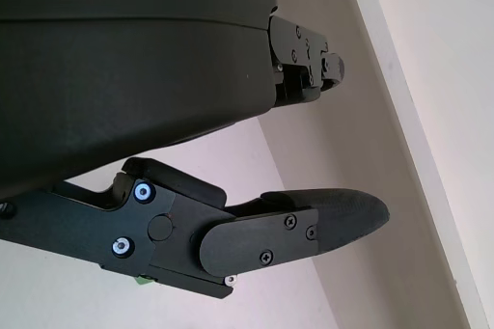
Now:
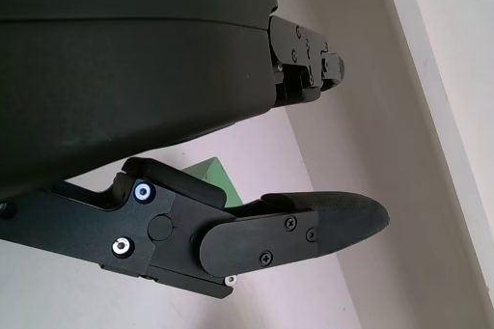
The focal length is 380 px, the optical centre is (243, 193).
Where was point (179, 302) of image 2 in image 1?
[148, 326]
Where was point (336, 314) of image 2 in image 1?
[311, 314]
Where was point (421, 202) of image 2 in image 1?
[390, 201]
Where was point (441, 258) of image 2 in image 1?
[411, 254]
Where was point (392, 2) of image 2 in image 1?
[356, 6]
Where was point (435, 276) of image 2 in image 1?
[406, 272]
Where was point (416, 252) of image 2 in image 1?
[387, 249]
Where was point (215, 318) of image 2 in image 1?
out of view
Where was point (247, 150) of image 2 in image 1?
[216, 160]
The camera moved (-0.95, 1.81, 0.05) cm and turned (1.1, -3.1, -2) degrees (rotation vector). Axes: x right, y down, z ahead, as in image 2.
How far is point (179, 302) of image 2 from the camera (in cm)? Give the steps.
Match in image 1: (148, 326)
Lens distortion: small
Corrected for the turn = (148, 326) rotated by (-1.1, 3.1, 2) degrees = (164, 330)
Parallax in y = 330 - 302 = 28 px
Pixels from centre = 330 - 193 = 137 px
Depth = (focal length × move down - pixels from centre × move ahead) / parallax = (380 × 1.81 - 137 × 0.05) / 28 = (687.8 - 6.85) / 28 = 680.95 / 28 = 24.3 cm
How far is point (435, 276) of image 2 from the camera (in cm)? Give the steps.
Match in image 1: (406, 272)
Lens distortion: small
Corrected for the turn = (406, 272) rotated by (-1.1, 3.1, 2) degrees = (429, 288)
Parallax in y = 288 - 276 = 12 px
Pixels from centre = 288 - 193 = 95 px
Depth = (focal length × move down - pixels from centre × move ahead) / parallax = (380 × 1.81 - 95 × 0.05) / 12 = (687.8 - 4.75) / 12 = 683.05 / 12 = 56.9 cm
